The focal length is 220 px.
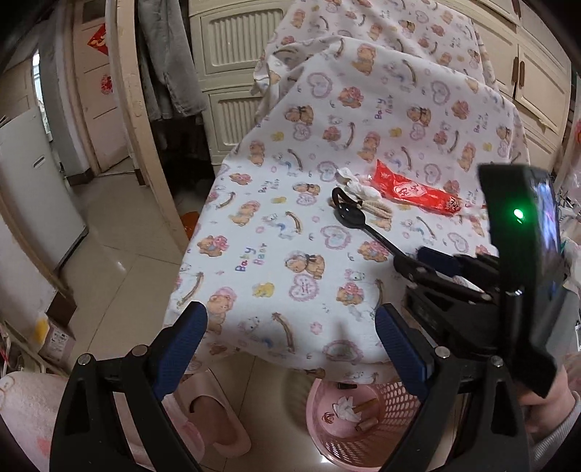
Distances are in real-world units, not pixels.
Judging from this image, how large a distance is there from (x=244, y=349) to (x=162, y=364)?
12.4cm

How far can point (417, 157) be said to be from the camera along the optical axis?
0.912ft

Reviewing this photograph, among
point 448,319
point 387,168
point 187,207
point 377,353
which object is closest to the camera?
point 448,319

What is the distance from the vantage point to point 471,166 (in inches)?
9.89

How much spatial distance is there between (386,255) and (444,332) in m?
0.129

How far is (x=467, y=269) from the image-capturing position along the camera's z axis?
149mm

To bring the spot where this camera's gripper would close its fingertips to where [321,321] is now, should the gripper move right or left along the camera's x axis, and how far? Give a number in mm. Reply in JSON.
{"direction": "right", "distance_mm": 26}

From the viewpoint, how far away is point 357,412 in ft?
1.344

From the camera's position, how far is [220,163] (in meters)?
0.661

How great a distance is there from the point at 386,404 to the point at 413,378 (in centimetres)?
51.9

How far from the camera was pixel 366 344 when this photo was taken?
154 mm

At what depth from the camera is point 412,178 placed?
0.971ft

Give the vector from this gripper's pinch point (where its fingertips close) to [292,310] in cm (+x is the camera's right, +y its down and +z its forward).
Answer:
(0.2, 2.0, 4.6)

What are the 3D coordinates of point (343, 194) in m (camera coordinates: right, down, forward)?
(0.069, -0.061, 0.272)

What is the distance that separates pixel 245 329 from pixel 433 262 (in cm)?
18.2

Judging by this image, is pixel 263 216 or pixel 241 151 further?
pixel 241 151

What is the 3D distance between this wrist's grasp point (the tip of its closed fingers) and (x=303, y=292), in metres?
0.060

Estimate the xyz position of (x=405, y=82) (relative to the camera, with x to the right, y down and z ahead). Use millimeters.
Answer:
(150, -206, 204)

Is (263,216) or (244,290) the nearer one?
(244,290)

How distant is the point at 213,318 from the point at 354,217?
0.183 meters

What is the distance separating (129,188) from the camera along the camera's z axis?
1191 millimetres

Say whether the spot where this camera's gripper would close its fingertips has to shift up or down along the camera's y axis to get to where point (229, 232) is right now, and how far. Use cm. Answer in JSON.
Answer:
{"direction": "up", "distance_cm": 4.6}

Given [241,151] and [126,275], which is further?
[126,275]

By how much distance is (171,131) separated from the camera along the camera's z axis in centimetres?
69.2

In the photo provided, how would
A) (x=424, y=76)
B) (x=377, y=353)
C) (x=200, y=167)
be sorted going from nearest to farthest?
1. (x=377, y=353)
2. (x=424, y=76)
3. (x=200, y=167)

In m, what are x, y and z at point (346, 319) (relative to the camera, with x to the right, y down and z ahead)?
(0.047, 0.063, 0.169)

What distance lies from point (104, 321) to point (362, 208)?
0.883 meters
